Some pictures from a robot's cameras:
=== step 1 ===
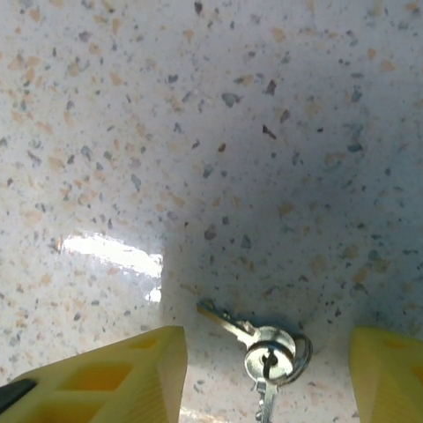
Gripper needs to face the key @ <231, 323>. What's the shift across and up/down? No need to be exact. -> 1 cm left; 0 cm up
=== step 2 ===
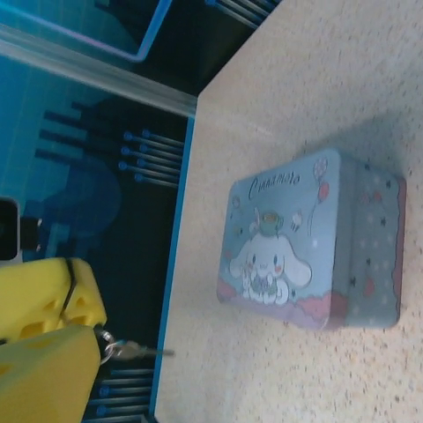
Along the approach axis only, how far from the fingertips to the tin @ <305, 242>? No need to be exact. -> 15 cm
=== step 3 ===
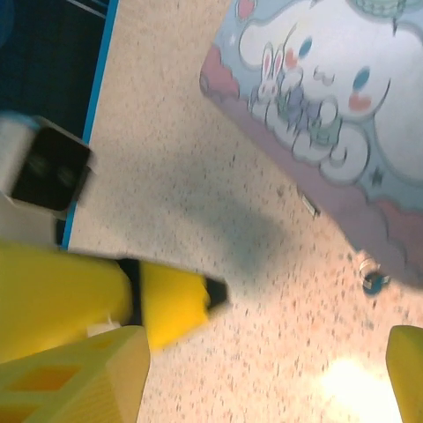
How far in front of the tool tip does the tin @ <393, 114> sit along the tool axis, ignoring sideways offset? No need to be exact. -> 5 cm
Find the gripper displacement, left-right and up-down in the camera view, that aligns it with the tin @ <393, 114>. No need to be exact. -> 4 cm right; 5 cm up
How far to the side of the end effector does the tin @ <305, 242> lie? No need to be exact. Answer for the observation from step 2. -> 3 cm right
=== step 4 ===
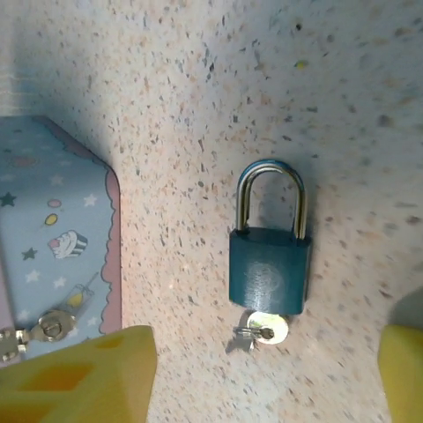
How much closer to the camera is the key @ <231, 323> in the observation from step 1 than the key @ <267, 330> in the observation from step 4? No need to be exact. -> 3 cm
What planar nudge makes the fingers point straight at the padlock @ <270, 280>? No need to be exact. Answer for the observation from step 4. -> 0 cm right; 1 cm up
